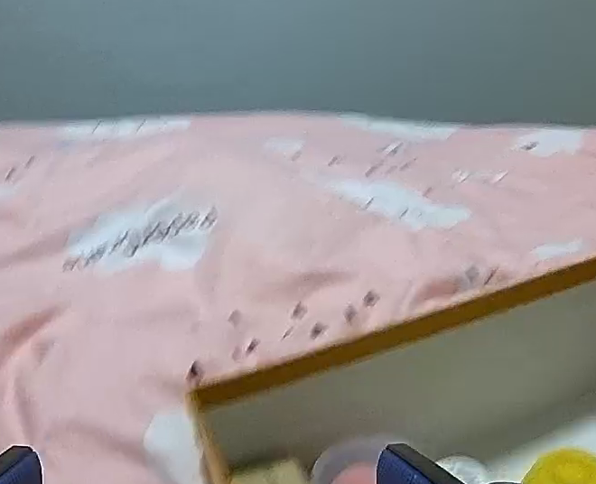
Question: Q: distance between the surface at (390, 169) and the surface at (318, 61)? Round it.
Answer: ~125 cm

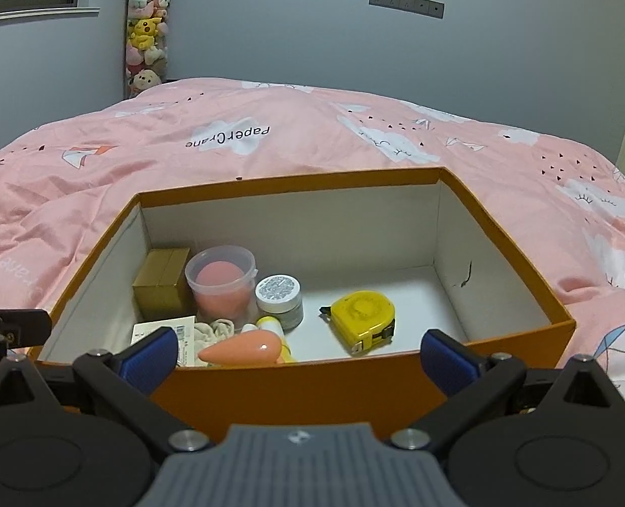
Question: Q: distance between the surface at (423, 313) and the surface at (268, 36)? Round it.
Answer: ~200 cm

